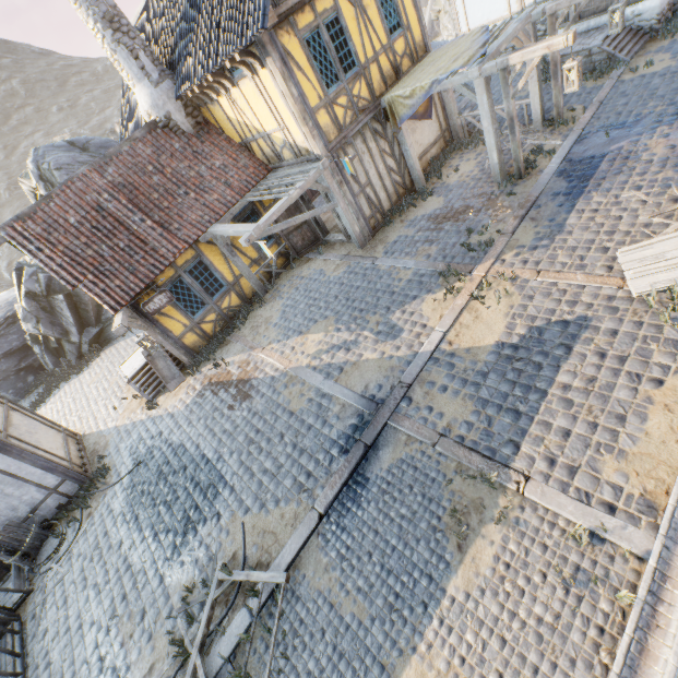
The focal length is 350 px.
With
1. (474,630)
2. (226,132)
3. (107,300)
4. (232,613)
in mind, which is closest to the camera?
(474,630)

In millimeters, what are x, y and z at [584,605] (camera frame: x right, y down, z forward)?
(2772, 3007, 3967)

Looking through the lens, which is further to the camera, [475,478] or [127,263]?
[127,263]

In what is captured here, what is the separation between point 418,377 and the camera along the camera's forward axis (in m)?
7.03

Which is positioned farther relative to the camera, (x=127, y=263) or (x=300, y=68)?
(x=127, y=263)

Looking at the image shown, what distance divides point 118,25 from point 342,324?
10.5 meters

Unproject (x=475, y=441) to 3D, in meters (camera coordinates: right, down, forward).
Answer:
(2.21, 1.66, 5.68)

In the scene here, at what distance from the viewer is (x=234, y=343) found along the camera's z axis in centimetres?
1133

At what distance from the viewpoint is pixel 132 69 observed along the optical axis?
10.2 meters

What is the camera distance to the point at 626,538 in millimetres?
4123

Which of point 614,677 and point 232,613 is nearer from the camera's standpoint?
point 614,677

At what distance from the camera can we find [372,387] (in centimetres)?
742

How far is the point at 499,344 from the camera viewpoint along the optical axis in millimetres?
6632

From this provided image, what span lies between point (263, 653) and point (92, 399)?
40.6 feet

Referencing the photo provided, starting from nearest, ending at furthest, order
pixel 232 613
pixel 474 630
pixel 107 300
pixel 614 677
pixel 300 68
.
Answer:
pixel 614 677, pixel 474 630, pixel 232 613, pixel 300 68, pixel 107 300

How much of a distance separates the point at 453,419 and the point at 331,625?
357cm

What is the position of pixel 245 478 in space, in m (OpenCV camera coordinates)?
(-2.00, 2.98, 7.45)

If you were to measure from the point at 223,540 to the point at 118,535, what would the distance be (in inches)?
131

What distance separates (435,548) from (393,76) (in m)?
12.2

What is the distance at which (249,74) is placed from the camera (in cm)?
870

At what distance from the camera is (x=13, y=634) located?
753 cm

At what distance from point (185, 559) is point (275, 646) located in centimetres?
270

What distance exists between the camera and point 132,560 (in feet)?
24.5
